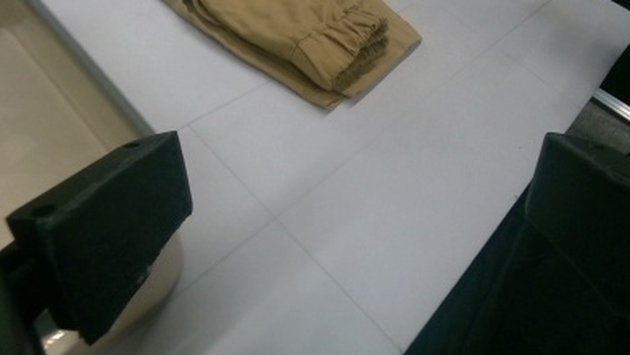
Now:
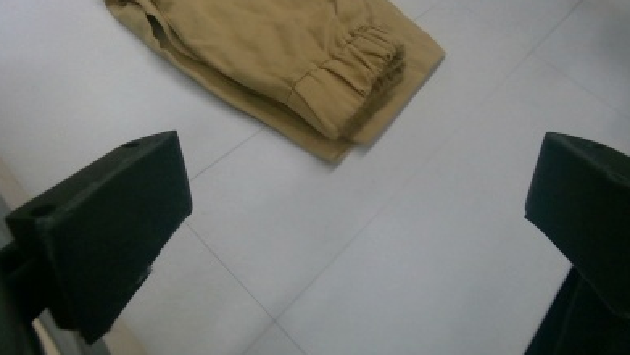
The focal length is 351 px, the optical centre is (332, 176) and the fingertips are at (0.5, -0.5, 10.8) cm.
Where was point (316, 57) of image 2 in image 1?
[316, 25]
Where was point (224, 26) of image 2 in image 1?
[241, 1]
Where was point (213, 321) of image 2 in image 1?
[225, 214]
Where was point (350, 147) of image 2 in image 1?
[341, 99]
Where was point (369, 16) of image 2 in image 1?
[360, 0]
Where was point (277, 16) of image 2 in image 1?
out of view
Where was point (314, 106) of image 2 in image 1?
[314, 59]
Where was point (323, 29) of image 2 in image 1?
[322, 7]
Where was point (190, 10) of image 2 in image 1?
out of view
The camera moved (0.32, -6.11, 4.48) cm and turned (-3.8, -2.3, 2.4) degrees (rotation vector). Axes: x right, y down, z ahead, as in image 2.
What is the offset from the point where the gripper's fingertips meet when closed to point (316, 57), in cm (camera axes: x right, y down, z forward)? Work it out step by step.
Same point in image 1: (316, 25)
Lens distortion: small
With the camera's turn undone = (316, 25) rotated by (3.8, 2.3, -2.4) degrees = (323, -3)
Disparity in y = -3 - 57 = -60 px
Pixels from centre = -3 - 176 = -179 px
Depth = (focal length × move down - pixels from centre × move ahead) / disparity = (351 × (-6.11) - (-179) × 4.48) / (-60) = (-2144.61 - (-801.92)) / (-60) = -1342.69 / (-60) = 22.4 cm
Right of the camera = (x - centre x) × depth / focal length = (316 - 332) × 22.4 / 351 = -1.0 cm
Down from the camera = (y - centre y) × depth / focal length = (57 - 176) × 22.4 / 351 = -7.6 cm
Offset = (right, down, depth) - fingertips = (-1.0, -7.6, 22.4) - (0.5, -0.5, 10.8) = (-1.5, -7.1, 11.6) cm
Between the fingers? no
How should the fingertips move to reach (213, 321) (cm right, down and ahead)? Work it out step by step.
Same point in image 1: (225, 214)
Lens distortion: small
With the camera's turn undone = (225, 214) rotated by (3.8, 2.3, -2.4) degrees = (242, 194)
Disparity in y = 194 - 321 = -127 px
Pixels from centre = 194 - 176 = 18 px
Depth = (focal length × move down - pixels from centre × move ahead) / disparity = (351 × (-6.11) - 18 × 4.48) / (-127) = (-2144.61 - 80.64) / (-127) = -2225.25 / (-127) = 17.5 cm
Right of the camera = (x - centre x) × depth / focal length = (213 - 332) × 17.5 / 351 = -5.9 cm
Down from the camera = (y - centre y) × depth / focal length = (321 - 176) × 17.5 / 351 = 7.2 cm
Offset = (right, down, depth) - fingertips = (-5.9, 7.2, 17.5) - (0.5, -0.5, 10.8) = (-6.4, 7.7, 6.7) cm
Between the fingers? no
